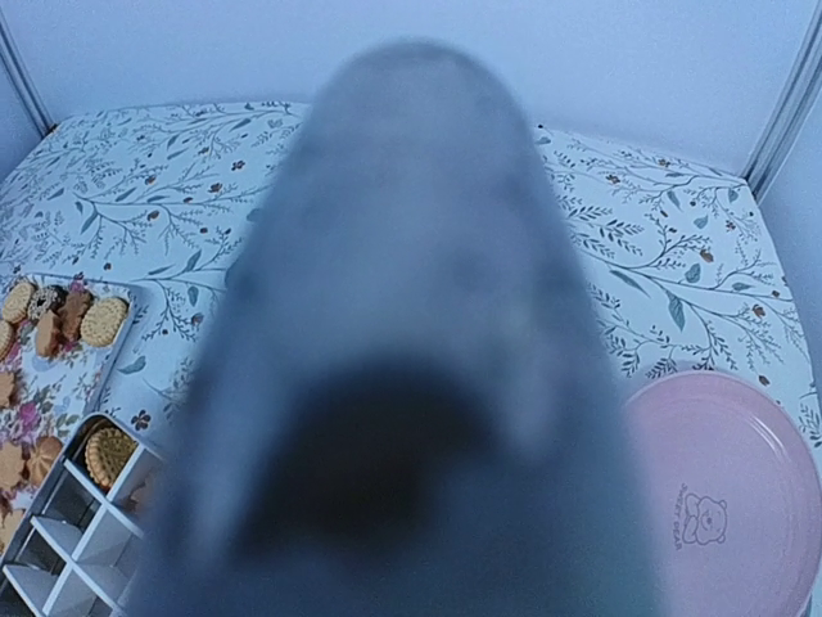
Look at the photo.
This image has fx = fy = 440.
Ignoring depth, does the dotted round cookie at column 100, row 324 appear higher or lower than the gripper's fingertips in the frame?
higher
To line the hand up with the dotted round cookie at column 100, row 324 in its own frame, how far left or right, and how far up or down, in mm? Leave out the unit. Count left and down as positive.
265, 56
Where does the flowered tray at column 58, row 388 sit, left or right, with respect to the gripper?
left
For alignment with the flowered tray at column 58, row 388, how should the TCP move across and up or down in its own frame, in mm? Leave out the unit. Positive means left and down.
299, 95
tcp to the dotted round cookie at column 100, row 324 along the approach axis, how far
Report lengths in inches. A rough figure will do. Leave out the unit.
8
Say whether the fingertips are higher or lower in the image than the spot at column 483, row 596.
higher
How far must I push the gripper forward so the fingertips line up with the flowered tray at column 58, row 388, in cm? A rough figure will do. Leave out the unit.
16
